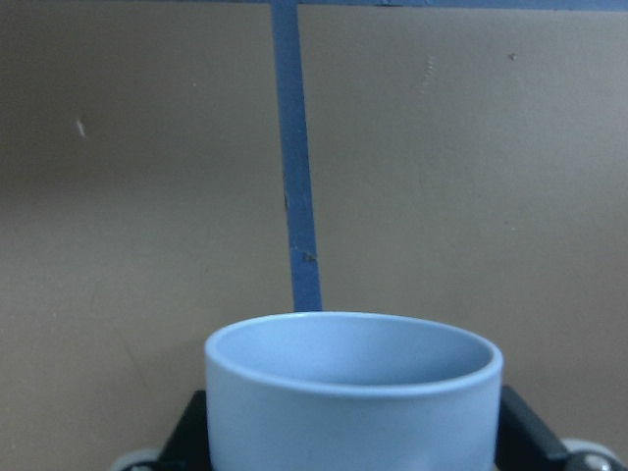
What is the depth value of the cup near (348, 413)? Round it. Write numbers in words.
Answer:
Ten centimetres
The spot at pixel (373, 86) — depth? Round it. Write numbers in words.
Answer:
Eighteen centimetres
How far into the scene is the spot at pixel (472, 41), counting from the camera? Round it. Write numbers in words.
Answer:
Eighteen centimetres
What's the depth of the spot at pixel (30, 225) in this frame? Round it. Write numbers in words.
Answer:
Fifteen centimetres
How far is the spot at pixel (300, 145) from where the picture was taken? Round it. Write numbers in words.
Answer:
Seventeen centimetres
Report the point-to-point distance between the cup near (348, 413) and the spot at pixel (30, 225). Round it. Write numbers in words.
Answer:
Thirteen centimetres
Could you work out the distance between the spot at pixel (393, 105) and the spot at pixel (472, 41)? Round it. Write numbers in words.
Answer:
Four centimetres
